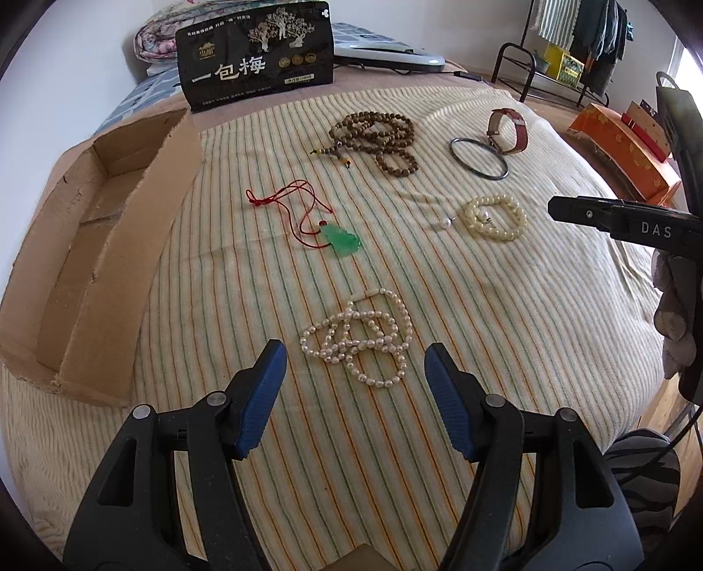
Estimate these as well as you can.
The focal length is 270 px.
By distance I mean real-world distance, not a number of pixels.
(1) distance pixel x=149, y=338 and pixel x=309, y=335
No need to be exact. Don't use digits.
Solution: Eleven centimetres
(2) Estimate depth: pixel x=309, y=335. No need to be exact. Don't use digits.
Solution: Fifteen centimetres
(3) What distance is pixel x=287, y=380 from the camera at? No need to be exact. Don't use digits.
Solution: Fourteen centimetres
